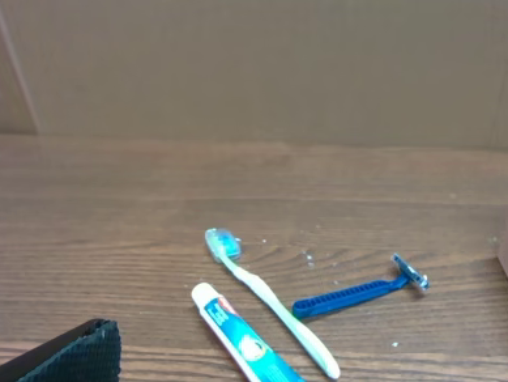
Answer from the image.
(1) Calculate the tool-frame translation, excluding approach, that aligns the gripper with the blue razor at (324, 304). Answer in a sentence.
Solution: The sideways and vertical offset from the gripper's axis to the blue razor at (324, 304) is 0.2 in right and 5.7 in down.
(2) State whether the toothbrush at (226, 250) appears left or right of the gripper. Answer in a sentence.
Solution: To line up with the toothbrush at (226, 250), the gripper must shift left.
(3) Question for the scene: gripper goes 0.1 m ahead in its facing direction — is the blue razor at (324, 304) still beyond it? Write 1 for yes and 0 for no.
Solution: 1
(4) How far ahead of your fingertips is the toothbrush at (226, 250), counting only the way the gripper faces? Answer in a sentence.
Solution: Along the gripper's pointing direction, the toothbrush at (226, 250) lies ahead of the fingertips by 9.8 in.
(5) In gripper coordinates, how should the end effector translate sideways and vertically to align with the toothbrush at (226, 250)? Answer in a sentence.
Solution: To line the gripper up with the toothbrush at (226, 250) in its own frame, it should move 3.3 in left and 5.5 in down.
